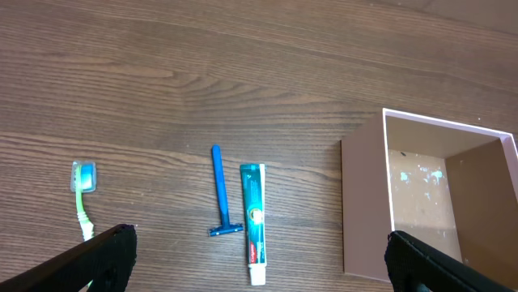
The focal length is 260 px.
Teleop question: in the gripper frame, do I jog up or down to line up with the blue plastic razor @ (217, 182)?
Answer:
Move the gripper down.
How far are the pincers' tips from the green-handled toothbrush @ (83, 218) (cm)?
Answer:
27.8 centimetres.
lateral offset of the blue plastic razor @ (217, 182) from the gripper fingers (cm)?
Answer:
Roughly 5.3 centimetres to the left.
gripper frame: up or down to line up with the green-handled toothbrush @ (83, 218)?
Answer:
Move down.
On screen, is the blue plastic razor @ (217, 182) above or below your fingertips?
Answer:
The blue plastic razor @ (217, 182) appears above the fingertips in the photo.
